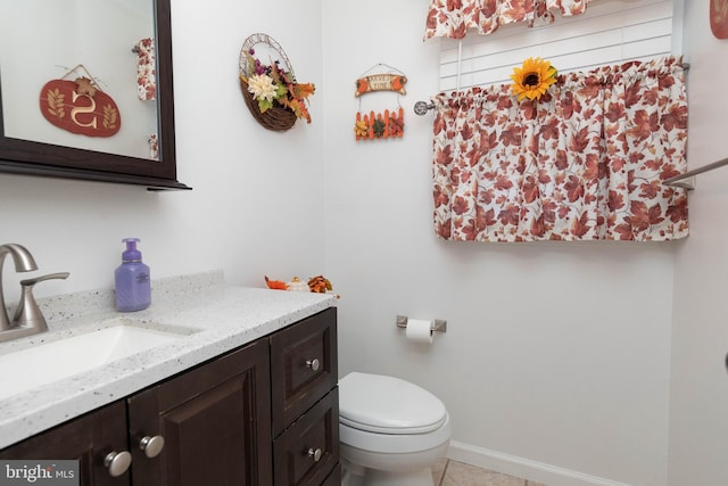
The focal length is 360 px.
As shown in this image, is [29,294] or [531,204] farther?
[531,204]

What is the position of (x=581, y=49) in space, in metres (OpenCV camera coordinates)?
(0.95, -0.85, 1.56)

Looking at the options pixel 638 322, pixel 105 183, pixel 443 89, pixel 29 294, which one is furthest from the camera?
pixel 443 89

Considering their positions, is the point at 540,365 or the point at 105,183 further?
the point at 540,365

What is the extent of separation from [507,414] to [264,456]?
1369 mm

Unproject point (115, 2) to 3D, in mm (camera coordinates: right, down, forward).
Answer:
(-713, -689, 1026)

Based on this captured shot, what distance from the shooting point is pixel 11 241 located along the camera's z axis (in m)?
0.85

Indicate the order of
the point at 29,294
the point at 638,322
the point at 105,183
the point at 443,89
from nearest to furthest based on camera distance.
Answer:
the point at 29,294
the point at 105,183
the point at 638,322
the point at 443,89

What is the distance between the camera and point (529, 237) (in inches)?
63.6

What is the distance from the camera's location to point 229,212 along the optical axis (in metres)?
1.47

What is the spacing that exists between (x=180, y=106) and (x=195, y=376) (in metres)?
0.97

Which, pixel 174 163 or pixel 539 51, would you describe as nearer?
pixel 174 163

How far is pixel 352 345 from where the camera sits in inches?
83.7

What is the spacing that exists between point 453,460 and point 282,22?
2415 mm

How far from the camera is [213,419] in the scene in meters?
0.76

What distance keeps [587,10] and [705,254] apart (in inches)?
43.6

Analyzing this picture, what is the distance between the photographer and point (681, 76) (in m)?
1.37

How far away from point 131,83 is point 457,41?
1452 millimetres

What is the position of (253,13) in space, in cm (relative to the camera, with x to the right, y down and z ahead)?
(-49, -101, 158)

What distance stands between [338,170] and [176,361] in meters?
1.58

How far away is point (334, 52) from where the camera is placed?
6.79ft

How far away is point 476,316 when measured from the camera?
183 centimetres

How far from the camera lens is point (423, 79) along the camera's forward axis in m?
1.87
